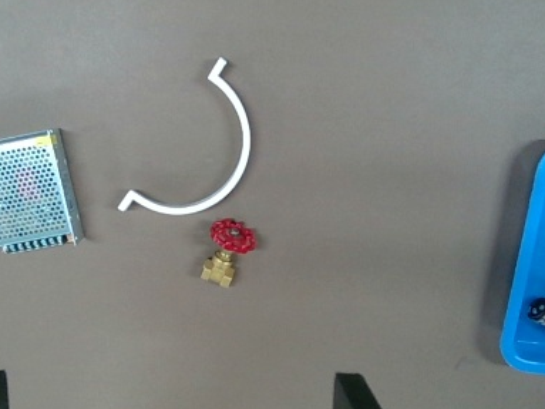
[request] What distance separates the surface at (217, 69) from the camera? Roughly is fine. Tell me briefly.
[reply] Somewhere near 577 mm.
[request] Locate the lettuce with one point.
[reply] I can't see the lettuce here.
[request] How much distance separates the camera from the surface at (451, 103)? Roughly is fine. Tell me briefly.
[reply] 621 mm from the camera.
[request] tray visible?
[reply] Yes
